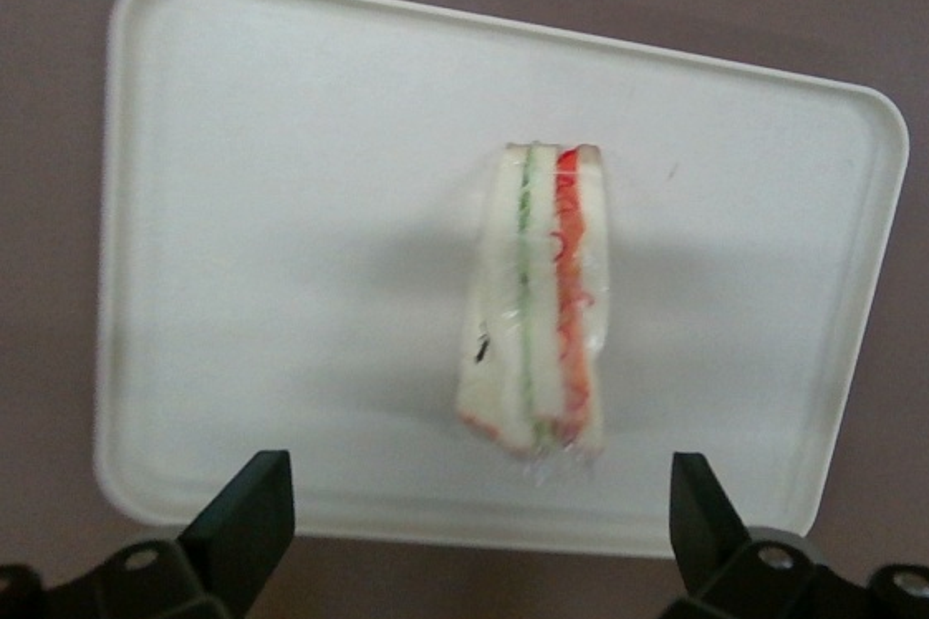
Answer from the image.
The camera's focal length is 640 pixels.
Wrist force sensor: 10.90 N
Input: From the jaws, how far left or right is the tray @ [247, 181]? Answer in a sentence.
Output: Seen from the wrist camera, the tray @ [247, 181] is offset from the fingertips by 121 mm left.
Input: The sandwich @ [540, 321] is on the left or the right of the end effector? Answer in a sentence.
Output: Relative to the gripper, the sandwich @ [540, 321] is on the right.
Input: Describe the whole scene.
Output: A wrapped sandwich with green and red fillings lies on a pale, rounded tray, which rests on a brownish surface. Two black gripper fingers reach in from the bottom corners of the view. Nothing else is on the tray.
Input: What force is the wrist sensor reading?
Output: 10.90 N
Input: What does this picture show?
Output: It shows a layered sandwich in clear wrap on an off-white tray, seen from above with a black gripper at the bottom edge.
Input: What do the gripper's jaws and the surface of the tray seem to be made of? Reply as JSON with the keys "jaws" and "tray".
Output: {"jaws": "black plastic or coated metal", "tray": "plastic"}
